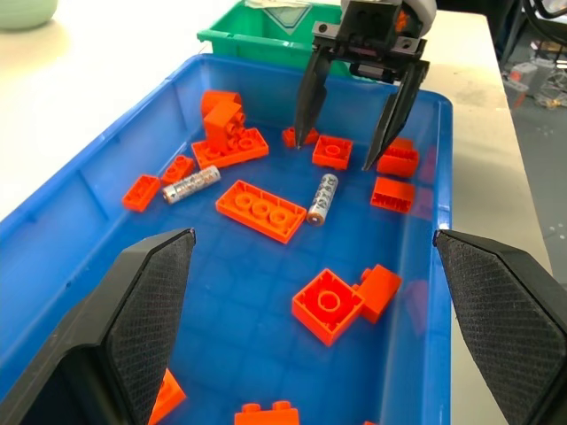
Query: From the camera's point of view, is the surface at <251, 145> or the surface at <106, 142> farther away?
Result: the surface at <251, 145>
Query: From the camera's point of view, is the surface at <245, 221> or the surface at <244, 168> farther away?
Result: the surface at <244, 168>
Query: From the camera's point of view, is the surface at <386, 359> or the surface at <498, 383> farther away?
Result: the surface at <386, 359>
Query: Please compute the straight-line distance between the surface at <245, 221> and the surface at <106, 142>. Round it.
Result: about 0.11 metres
